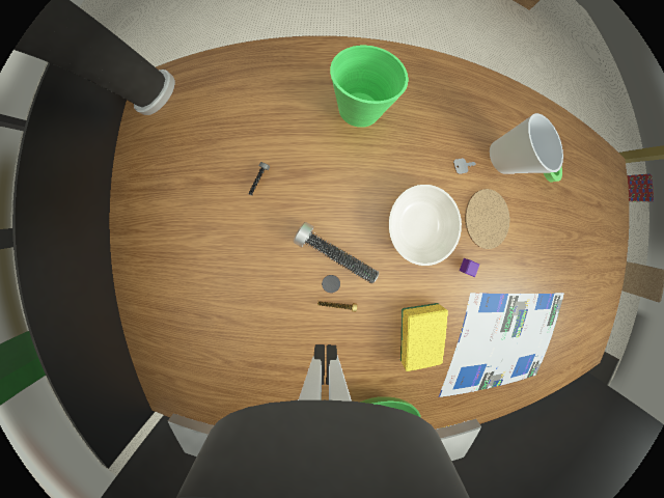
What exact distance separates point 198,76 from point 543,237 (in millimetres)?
683

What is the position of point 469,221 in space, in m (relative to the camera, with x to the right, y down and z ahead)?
(0.205, -0.041, 0.306)

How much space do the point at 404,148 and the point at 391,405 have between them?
16.44 inches

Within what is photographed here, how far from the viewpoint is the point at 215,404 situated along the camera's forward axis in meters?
0.342

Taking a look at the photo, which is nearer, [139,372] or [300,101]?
[300,101]

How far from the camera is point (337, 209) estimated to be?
12.03 inches

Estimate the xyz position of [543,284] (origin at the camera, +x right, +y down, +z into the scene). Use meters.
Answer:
(0.417, 0.071, 0.325)

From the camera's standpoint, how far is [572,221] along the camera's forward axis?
1.024 ft

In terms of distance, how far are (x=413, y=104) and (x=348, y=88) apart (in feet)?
0.335

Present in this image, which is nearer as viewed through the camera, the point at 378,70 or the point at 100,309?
the point at 378,70

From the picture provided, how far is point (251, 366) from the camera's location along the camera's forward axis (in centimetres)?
33.1

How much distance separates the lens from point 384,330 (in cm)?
32.6

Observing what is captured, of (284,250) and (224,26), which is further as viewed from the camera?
(224,26)

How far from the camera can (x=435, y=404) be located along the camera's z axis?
0.348 m

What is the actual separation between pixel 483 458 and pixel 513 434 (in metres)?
0.127

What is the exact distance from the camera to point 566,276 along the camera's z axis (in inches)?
12.82

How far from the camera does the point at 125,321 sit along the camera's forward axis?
0.322m
